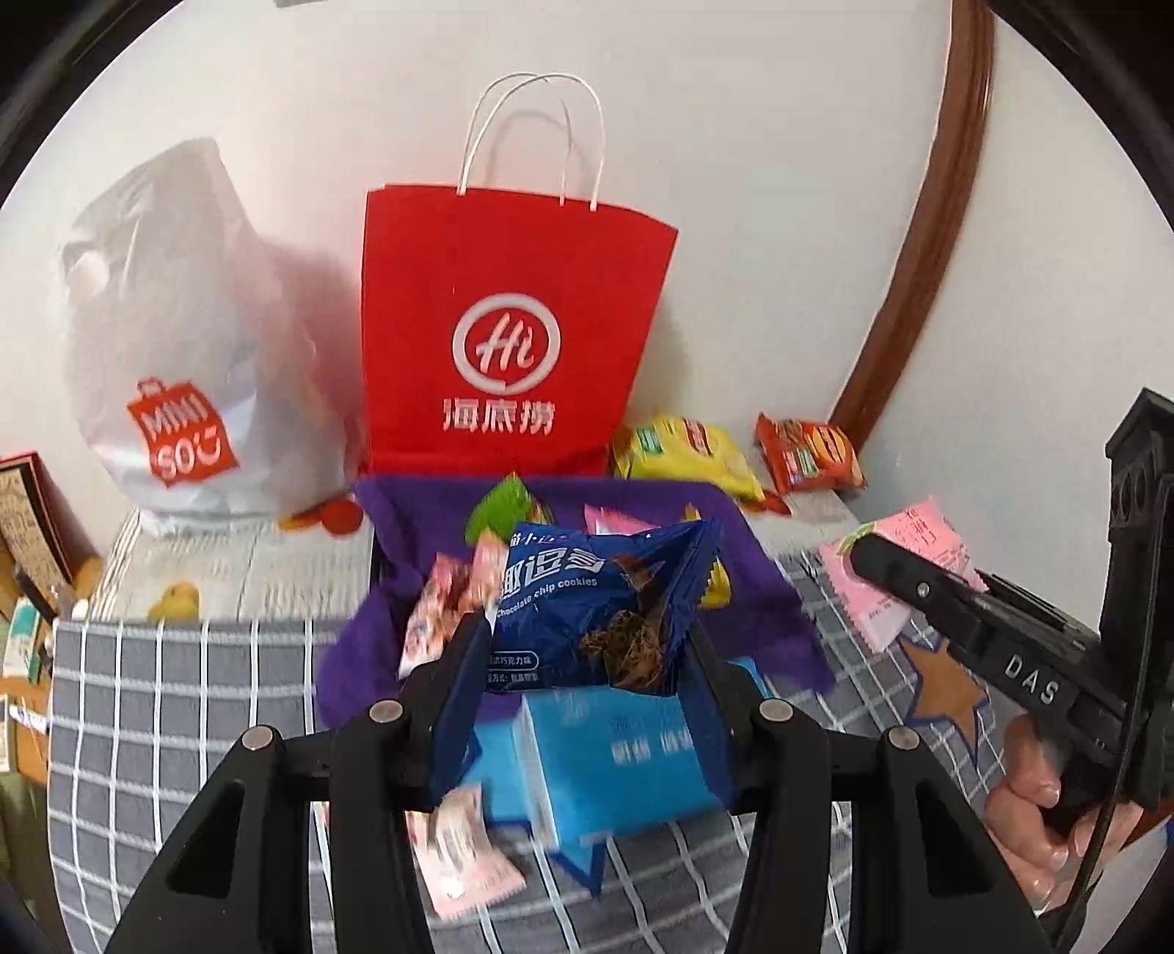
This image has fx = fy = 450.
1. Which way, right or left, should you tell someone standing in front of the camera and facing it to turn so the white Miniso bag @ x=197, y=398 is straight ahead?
Right
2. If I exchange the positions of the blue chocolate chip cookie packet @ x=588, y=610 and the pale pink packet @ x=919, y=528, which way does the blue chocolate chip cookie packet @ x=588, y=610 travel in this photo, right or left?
Right
